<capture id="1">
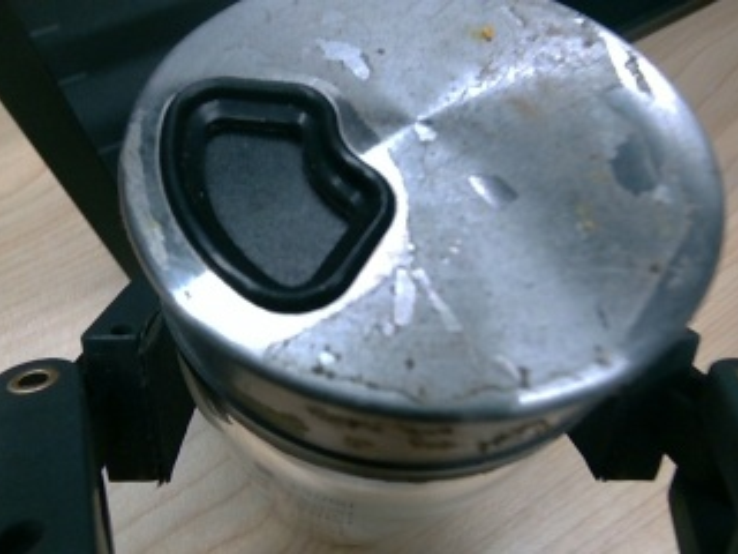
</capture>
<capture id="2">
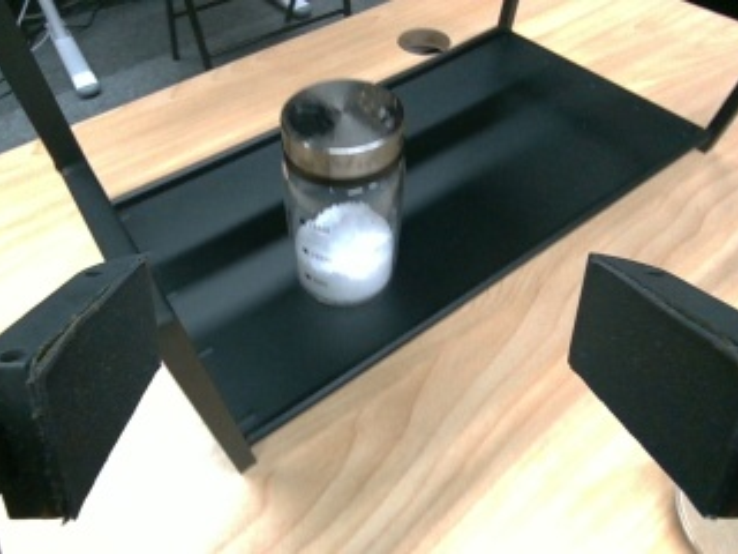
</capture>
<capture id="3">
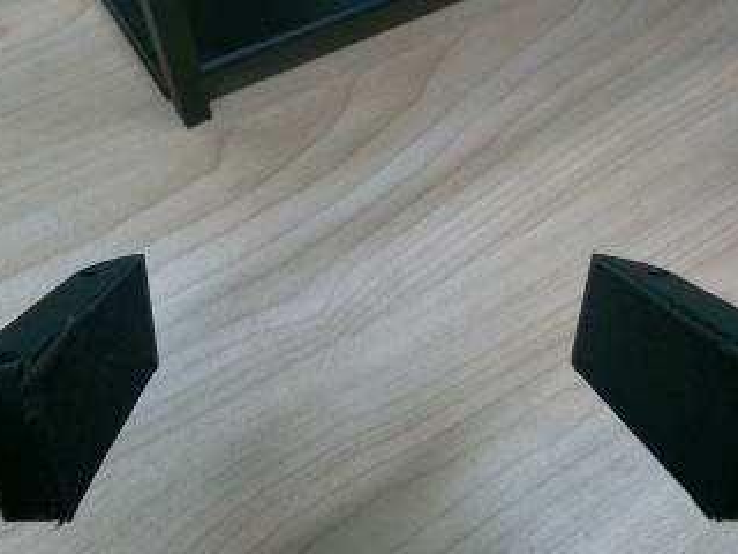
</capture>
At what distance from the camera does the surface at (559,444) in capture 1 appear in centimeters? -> Its depth is about 13.6 centimeters.
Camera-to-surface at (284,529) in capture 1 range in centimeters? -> The depth is 12.0 centimeters.
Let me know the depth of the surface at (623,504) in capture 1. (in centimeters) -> The surface at (623,504) in capture 1 sits about 13.1 centimeters away.
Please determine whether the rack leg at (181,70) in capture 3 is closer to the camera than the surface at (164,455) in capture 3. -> No
